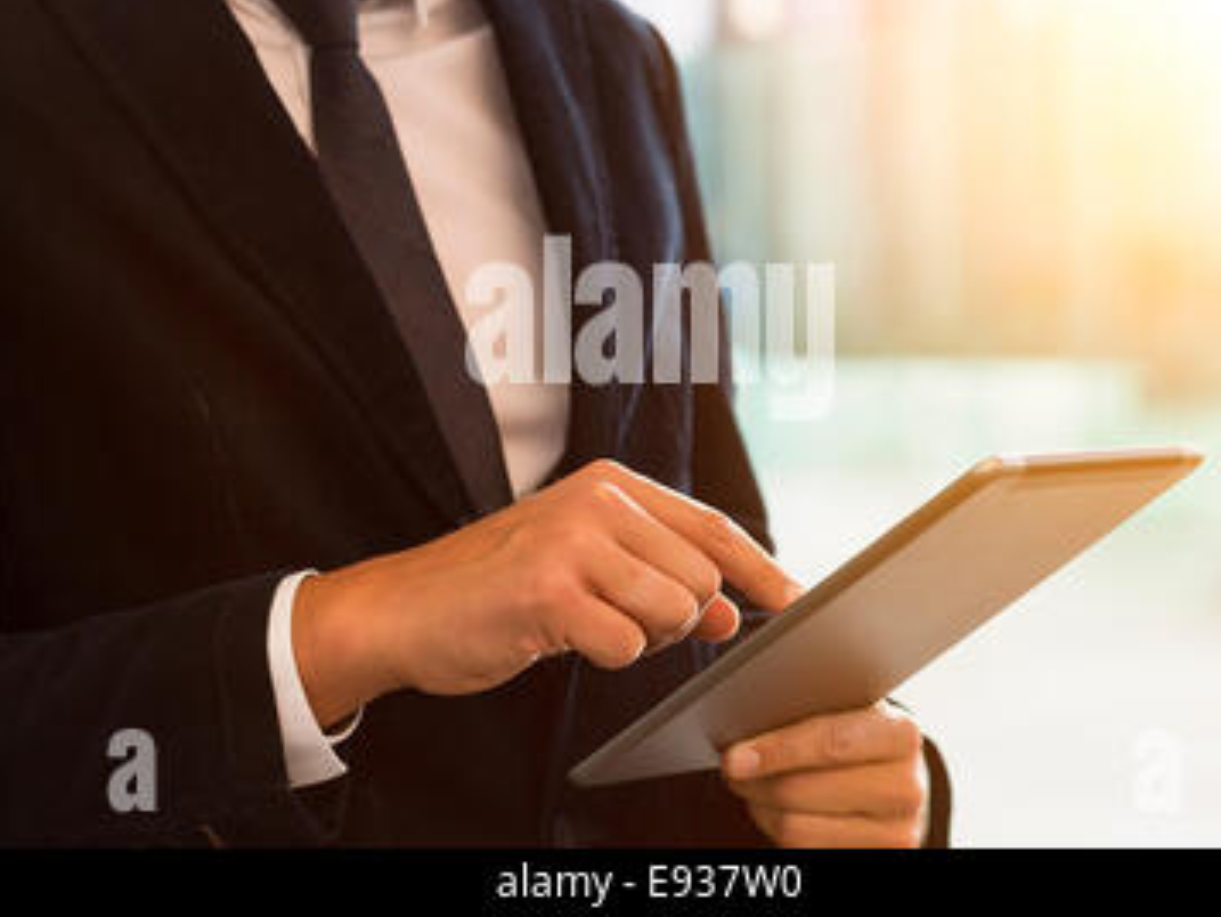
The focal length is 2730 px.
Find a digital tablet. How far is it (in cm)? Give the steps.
Pixel: (894, 607)
Opposite edges: (586, 785), (1188, 449)
Apparent size = sqrt((1188 - 586)**2 + (785 - 449)**2) = 689 px
Actual size ~ 23.1 cm
Depth = focal length * actual size / apparent size = 2730 * 23.1 / 689 = 91.5 cm
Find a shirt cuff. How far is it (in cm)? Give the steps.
Pixel: (295, 699)
Opposite edges: (282, 579), (316, 781)
Apparent size = sqrt((316 - 282)**2 + (781 - 579)**2) = 205 px
Actual size ~ 7.2 cm
Depth = focal length * actual size / apparent size = 2730 * 7.2 / 205 = 95.9 cm
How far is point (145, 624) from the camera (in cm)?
96.2
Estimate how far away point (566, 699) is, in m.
1.09
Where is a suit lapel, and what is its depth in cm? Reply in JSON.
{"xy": [555, 135], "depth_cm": 118.7}
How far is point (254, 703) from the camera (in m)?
0.95
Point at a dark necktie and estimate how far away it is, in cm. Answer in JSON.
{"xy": [384, 193], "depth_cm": 111.2}
